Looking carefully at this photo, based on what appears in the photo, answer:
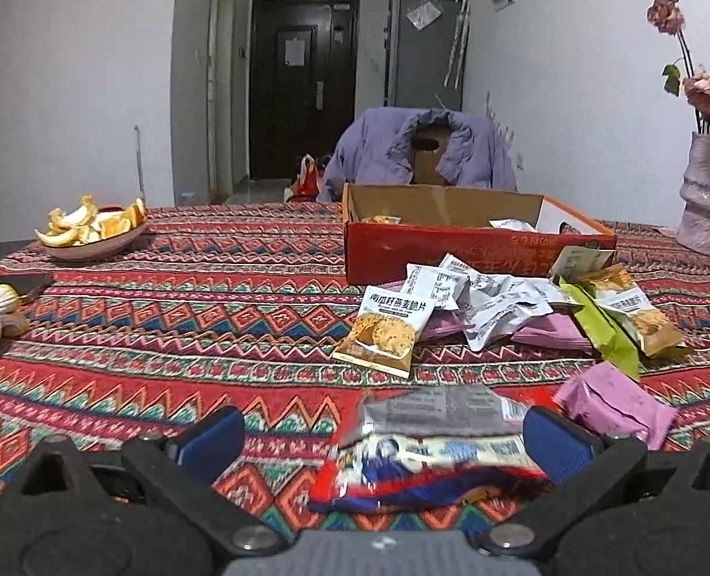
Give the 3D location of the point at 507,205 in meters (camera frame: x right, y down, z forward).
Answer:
(0.242, -0.135, 0.665)

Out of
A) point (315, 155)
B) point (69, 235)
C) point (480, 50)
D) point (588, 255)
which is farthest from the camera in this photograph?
point (315, 155)

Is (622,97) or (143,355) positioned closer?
(143,355)

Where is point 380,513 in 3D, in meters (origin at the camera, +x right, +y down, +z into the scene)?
(0.012, 0.119, 0.210)

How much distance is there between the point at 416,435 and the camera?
0.746 feet

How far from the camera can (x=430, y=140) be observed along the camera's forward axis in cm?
136.1

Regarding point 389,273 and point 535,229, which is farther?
point 535,229

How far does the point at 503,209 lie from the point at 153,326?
0.537 m

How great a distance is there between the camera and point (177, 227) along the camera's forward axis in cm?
67.2

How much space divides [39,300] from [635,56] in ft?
4.958

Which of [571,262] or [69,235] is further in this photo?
[69,235]

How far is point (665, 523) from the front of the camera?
1.92 inches

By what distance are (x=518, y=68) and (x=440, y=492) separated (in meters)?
2.235

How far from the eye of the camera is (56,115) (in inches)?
94.49

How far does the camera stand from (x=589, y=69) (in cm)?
126.6

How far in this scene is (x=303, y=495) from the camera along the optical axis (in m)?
0.220

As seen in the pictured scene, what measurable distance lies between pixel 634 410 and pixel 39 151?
3.546 meters

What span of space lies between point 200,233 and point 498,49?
2.232 meters

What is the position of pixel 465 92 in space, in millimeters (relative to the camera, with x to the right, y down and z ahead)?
(768, -1397, 2836)

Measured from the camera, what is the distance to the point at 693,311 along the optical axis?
43.1cm

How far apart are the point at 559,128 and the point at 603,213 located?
489 mm

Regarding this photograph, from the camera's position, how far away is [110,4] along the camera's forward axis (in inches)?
83.59

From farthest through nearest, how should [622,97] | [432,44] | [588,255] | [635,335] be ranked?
[432,44], [622,97], [588,255], [635,335]
